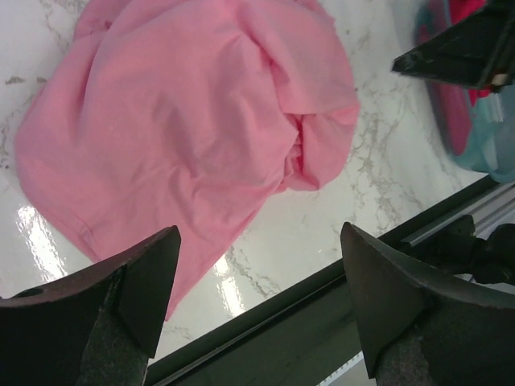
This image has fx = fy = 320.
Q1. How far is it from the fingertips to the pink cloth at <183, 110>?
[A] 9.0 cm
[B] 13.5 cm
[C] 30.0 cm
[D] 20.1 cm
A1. [D] 20.1 cm

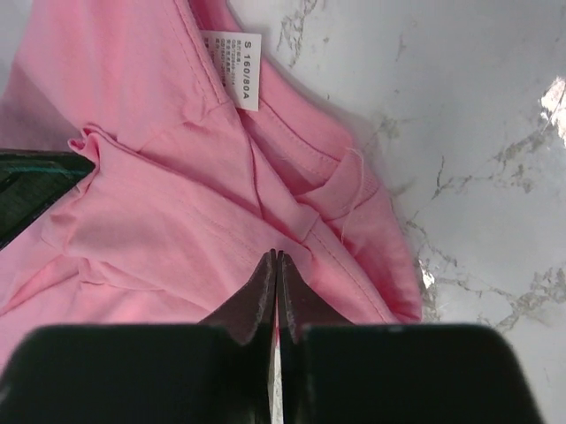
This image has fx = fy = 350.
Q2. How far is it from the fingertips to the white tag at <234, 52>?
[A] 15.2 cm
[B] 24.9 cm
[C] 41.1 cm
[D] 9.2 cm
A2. [D] 9.2 cm

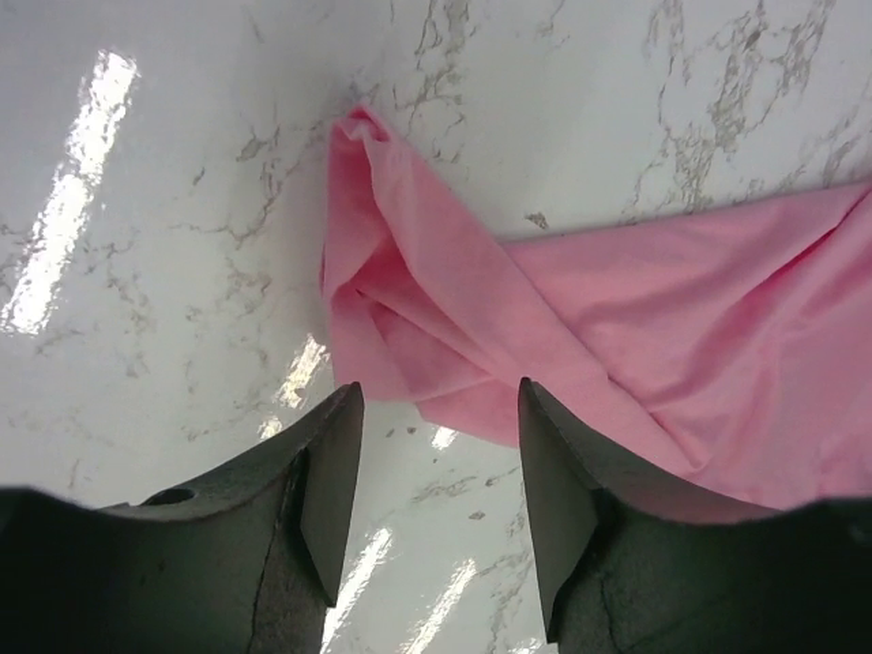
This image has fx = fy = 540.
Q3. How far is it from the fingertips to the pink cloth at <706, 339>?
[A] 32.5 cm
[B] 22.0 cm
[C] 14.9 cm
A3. [B] 22.0 cm

